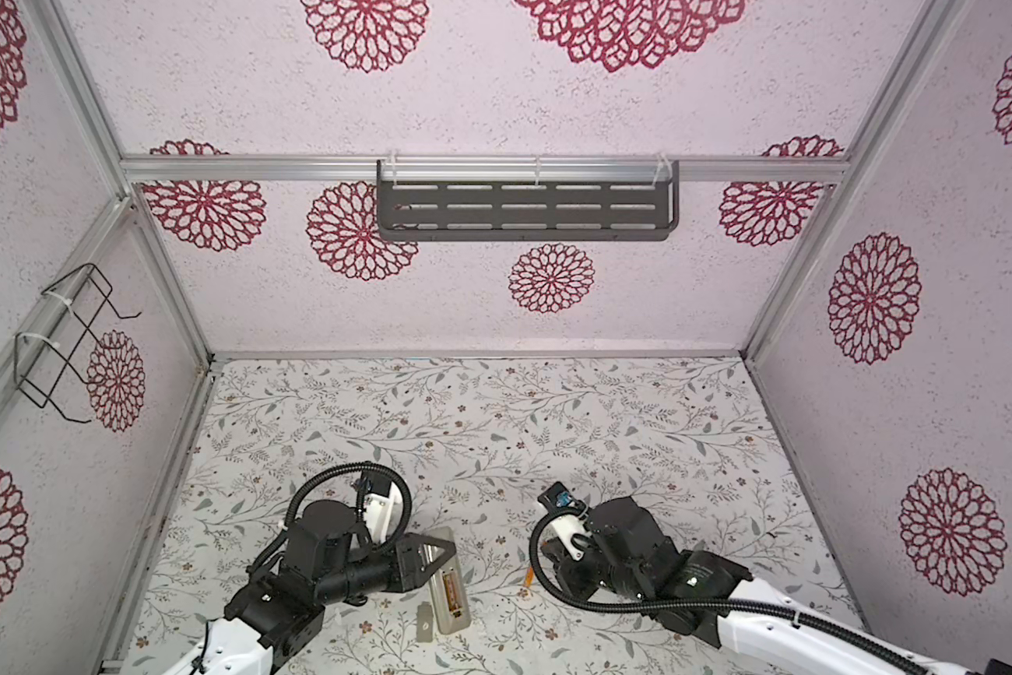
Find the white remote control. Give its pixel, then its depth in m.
(452, 609), 0.738 m
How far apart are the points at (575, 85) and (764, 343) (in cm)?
68.9
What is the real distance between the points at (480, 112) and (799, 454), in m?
0.872
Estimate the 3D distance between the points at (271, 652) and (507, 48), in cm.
83.3
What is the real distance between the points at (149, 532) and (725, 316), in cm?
119.4
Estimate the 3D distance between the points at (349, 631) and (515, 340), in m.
0.691
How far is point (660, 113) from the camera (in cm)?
89.7
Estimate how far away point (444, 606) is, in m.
0.732
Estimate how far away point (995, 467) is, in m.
0.728
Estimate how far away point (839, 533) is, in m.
1.019
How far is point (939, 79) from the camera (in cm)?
81.0
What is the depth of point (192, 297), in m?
1.157
